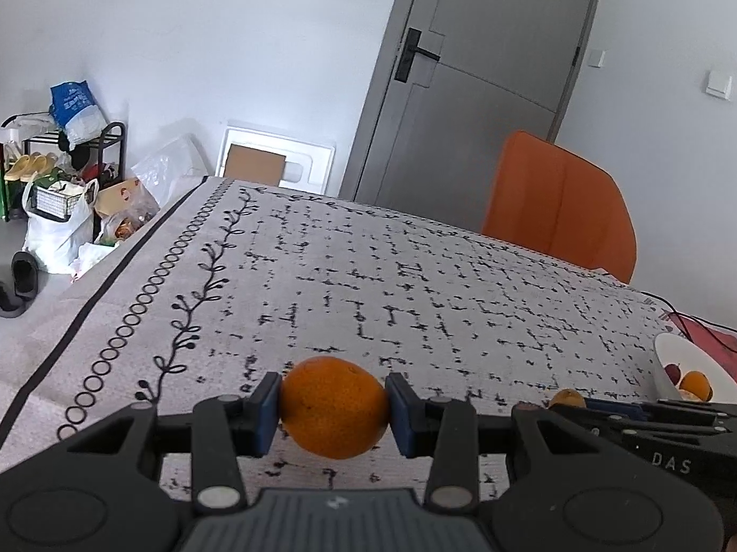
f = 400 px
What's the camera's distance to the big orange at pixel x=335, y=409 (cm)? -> Estimated at 12.2 cm.
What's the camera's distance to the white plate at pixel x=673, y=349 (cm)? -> Estimated at 31.2 cm.
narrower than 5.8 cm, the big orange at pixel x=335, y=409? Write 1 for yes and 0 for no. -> 1
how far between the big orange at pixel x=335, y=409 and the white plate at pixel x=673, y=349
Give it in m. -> 0.415 m
